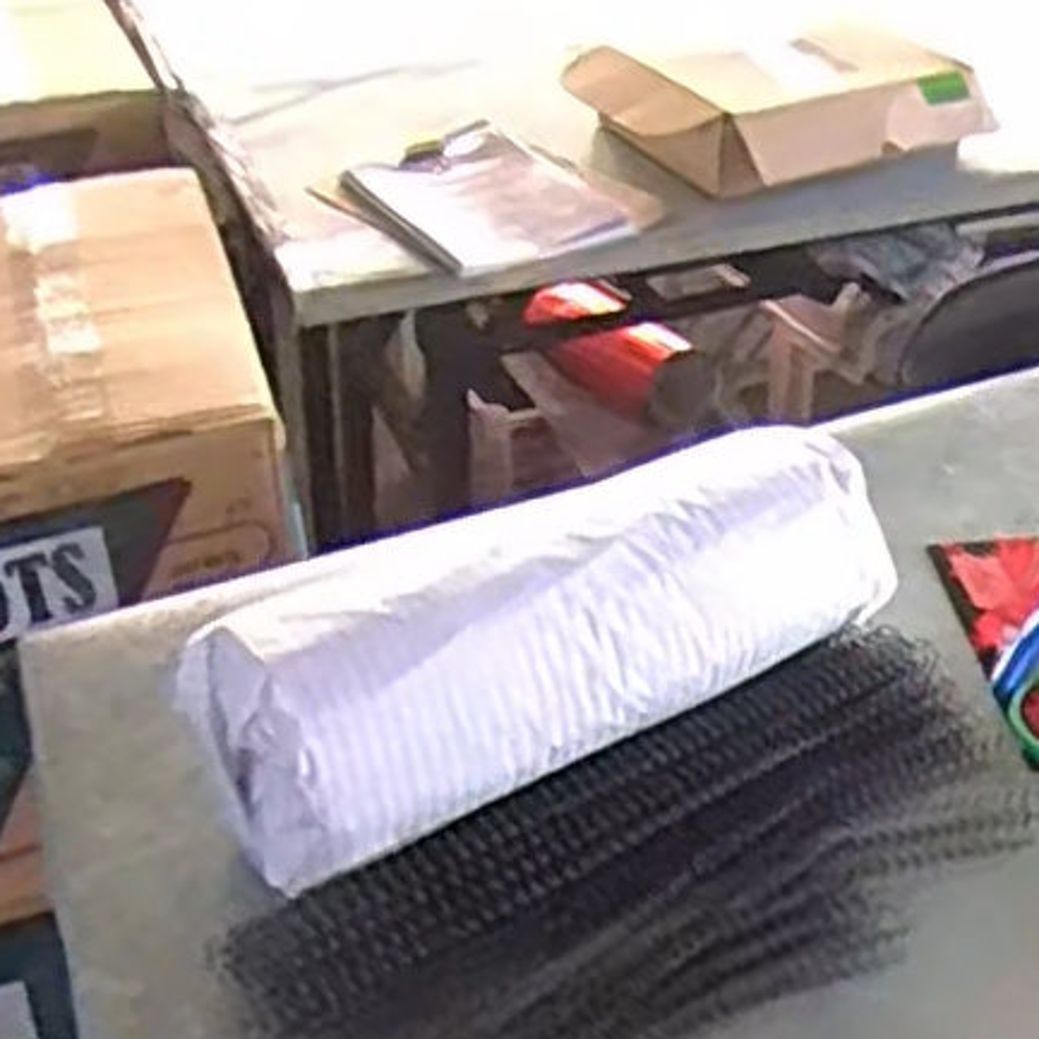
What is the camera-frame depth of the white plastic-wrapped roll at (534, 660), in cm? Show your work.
Edge pixels: (219, 773), (862, 467)
Actual size parallel to the image plane ≈ 26.4 cm
Size in pixels = sqrt((862 - 219)^2 + (773 - 467)^2) = 712 px
Focal length ≈ 1610 px
Depth = focal length * actual size / size in pixels = 1610 * 26.4 / 712 = 59.7 cm
